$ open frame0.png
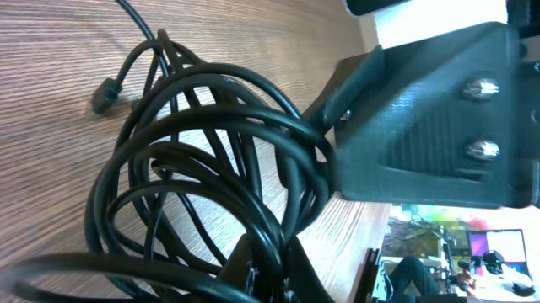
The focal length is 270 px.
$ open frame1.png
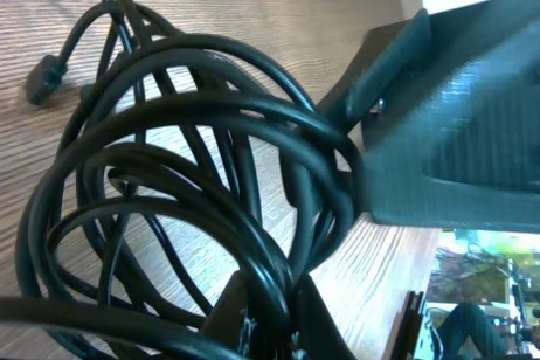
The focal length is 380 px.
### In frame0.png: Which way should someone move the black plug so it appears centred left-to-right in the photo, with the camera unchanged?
Right.

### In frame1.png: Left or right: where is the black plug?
Left.

